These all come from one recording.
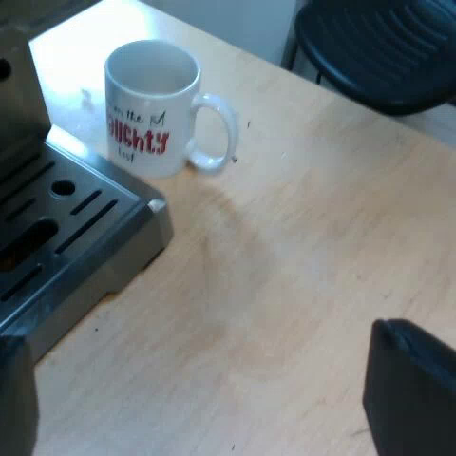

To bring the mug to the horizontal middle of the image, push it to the right.
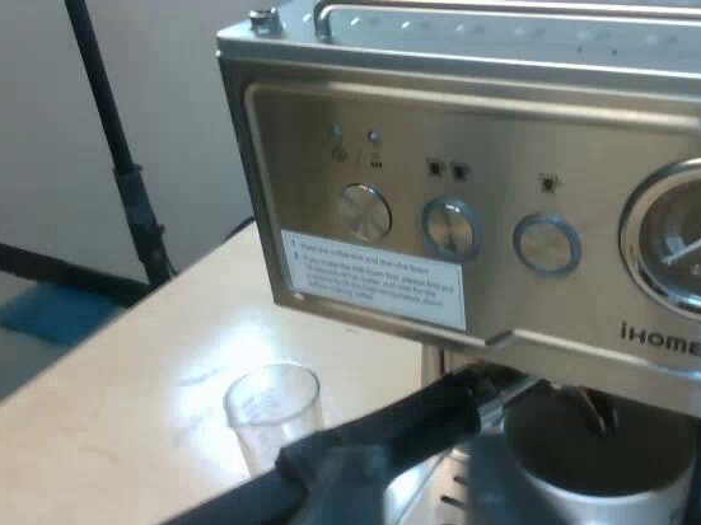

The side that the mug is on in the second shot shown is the right.
